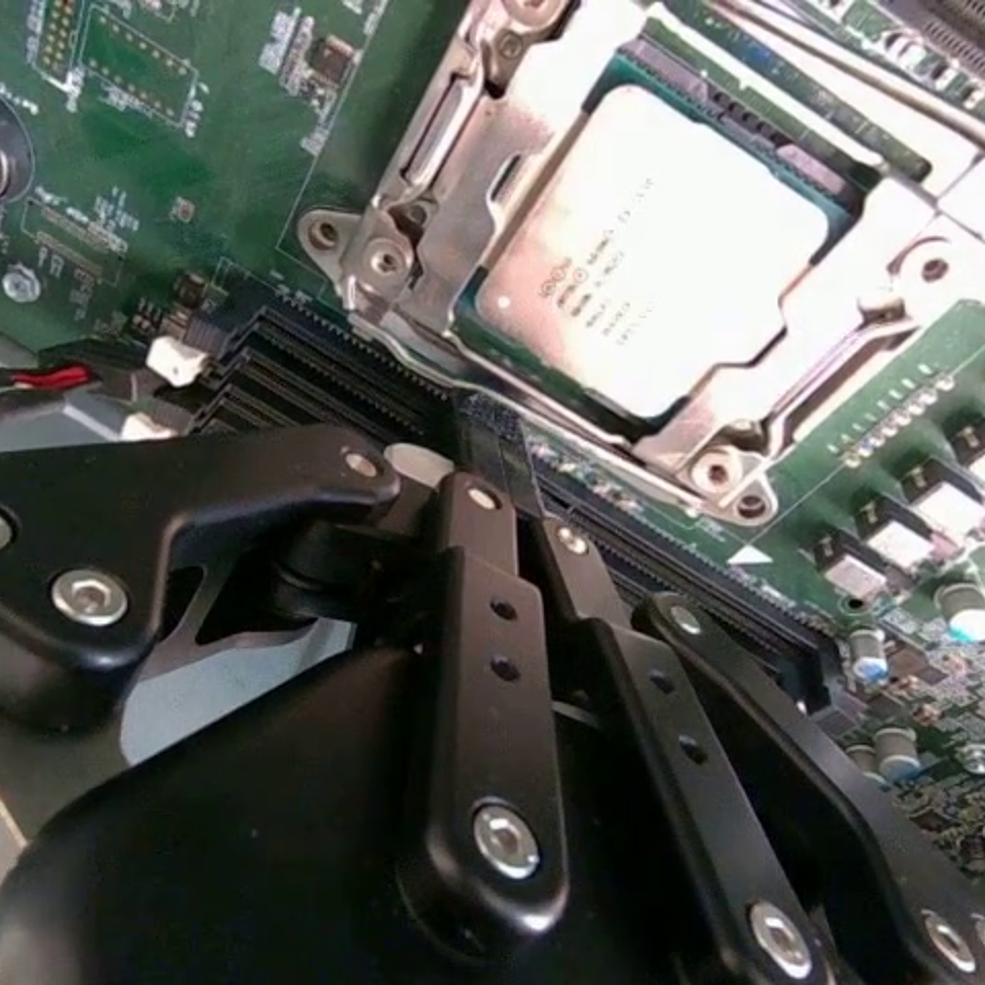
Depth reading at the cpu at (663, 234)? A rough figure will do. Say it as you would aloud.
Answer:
Twelve centimetres
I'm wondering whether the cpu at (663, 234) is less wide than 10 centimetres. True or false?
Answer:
True
